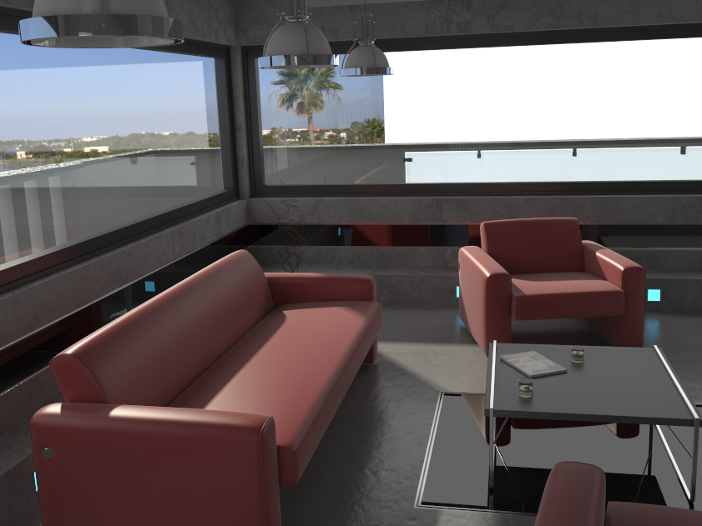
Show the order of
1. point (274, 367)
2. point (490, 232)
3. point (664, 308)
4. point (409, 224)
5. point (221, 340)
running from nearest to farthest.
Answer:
point (274, 367), point (221, 340), point (490, 232), point (664, 308), point (409, 224)

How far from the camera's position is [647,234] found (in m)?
6.69

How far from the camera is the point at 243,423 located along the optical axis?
2966 millimetres

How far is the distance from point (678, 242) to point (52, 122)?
208 inches

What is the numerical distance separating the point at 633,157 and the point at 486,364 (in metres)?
2.73

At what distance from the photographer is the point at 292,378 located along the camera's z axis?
3816 mm

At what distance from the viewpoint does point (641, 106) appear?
6636 mm

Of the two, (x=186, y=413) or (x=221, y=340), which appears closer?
(x=186, y=413)

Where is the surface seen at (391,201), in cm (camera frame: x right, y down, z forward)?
(39, -59, 711)

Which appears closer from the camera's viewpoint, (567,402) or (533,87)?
(567,402)

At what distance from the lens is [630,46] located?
655 centimetres

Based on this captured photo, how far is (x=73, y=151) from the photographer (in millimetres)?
4692

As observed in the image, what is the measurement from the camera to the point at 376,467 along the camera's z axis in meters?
3.95

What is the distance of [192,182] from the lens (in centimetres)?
648

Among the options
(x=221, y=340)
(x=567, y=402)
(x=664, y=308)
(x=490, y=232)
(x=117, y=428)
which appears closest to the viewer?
(x=117, y=428)

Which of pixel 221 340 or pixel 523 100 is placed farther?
pixel 523 100

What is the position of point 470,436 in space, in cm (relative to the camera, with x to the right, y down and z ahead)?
(68, 99, 426)

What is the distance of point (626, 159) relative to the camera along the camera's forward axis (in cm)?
676

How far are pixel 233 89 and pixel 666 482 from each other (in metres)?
5.22

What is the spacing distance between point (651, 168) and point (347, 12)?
10.3 feet

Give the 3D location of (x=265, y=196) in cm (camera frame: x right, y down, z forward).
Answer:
(-86, -68, 748)

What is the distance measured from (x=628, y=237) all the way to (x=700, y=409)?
2541mm

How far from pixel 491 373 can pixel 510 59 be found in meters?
3.76
